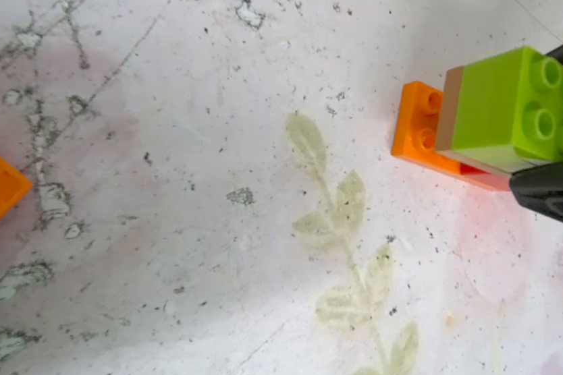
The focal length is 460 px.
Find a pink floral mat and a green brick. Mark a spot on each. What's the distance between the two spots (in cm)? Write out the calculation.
Pink floral mat: pixel (200, 248), depth ≈ 15.7 cm
Green brick: pixel (500, 100), depth ≈ 15.0 cm
Gap across the image ≈ 11.2 cm
Depth gap = 15.7 - 15.0 = 0.7 cm
Straight-line distance = √(gap across the image² + depth gap²) = √(11.2² + 0.7²) = 11.2 cm
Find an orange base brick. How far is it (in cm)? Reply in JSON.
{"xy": [421, 122], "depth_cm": 19.7}
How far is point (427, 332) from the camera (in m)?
0.20
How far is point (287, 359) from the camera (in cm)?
17.1
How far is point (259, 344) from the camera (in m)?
0.17
